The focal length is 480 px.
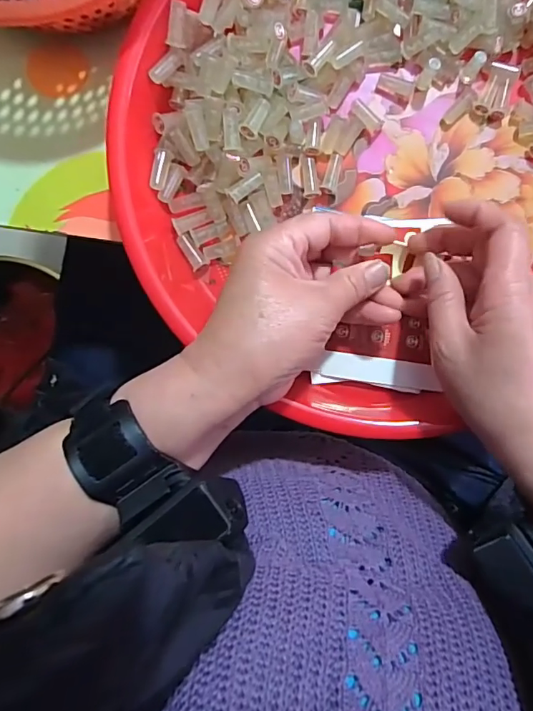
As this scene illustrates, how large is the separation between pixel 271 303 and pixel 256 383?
3.9 centimetres

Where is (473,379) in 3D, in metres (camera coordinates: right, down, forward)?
(0.104, 0.011, 0.226)

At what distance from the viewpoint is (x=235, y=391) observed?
9.29 inches

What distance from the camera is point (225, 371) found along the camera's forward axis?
0.235 meters

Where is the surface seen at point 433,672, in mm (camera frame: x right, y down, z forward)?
(71, 128, 202)

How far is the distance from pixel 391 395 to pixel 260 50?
232mm

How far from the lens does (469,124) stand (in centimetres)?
28.6

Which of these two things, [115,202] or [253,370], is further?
[115,202]

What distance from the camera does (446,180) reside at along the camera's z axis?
29.3cm

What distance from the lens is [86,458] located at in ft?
0.787

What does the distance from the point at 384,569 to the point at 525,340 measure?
5.56 inches

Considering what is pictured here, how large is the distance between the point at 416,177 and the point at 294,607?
0.827 feet

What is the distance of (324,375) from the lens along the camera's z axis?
1.017 ft

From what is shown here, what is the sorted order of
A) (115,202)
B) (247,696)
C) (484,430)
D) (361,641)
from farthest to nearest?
1. (115,202)
2. (484,430)
3. (361,641)
4. (247,696)

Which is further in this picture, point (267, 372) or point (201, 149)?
point (201, 149)

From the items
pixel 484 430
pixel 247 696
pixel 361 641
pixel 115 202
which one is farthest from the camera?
pixel 115 202

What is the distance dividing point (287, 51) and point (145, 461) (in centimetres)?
25.4

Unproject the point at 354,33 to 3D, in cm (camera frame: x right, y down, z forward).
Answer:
(5.6, -20.4, 27.8)

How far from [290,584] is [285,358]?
100 millimetres

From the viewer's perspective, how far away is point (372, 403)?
312 millimetres

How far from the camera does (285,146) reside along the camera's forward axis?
294 millimetres

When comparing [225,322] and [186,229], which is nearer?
[225,322]

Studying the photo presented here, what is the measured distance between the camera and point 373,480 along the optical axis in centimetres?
31.7
